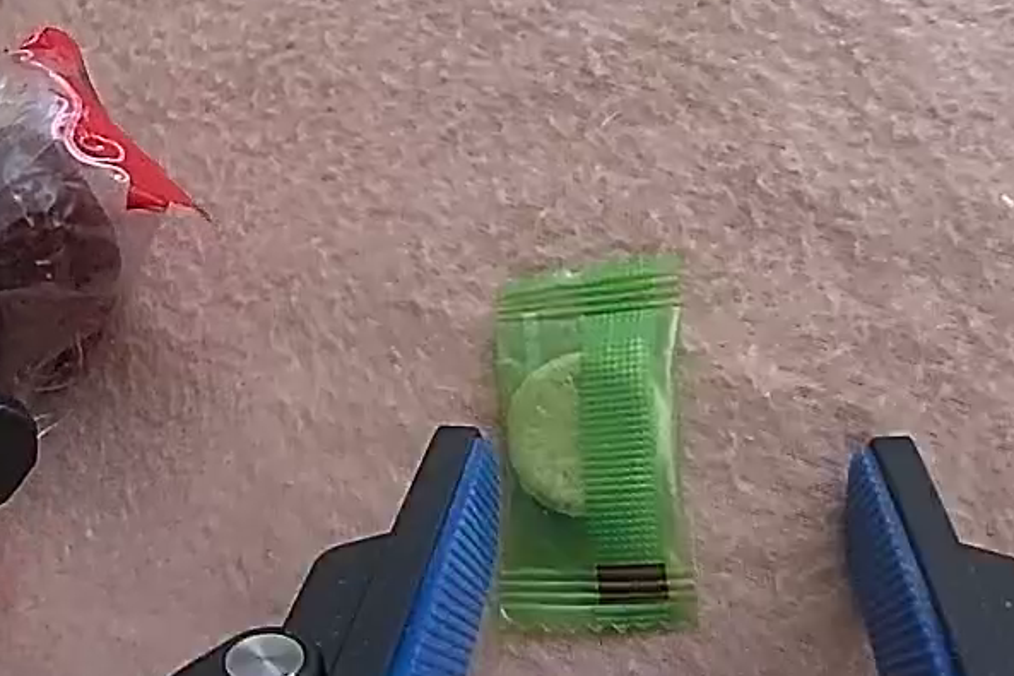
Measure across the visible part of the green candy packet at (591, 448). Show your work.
Actual span: about 4.8 cm
Endpoints: (587, 264), (597, 633)
Span in pixels = sqrt((597 - 587)^2 + (633 - 264)^2) = 369 px
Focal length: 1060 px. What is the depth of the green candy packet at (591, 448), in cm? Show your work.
Distance from the camera = focal length * actual span / span in pixels = 1060 * 4.8 / 369 = 13.8 cm
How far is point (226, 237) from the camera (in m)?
0.153
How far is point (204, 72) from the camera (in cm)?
16.7
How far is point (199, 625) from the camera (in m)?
0.130
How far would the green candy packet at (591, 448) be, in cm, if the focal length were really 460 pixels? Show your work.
Distance from the camera = focal length * actual span / span in pixels = 460 * 4.8 / 369 = 6.0 cm
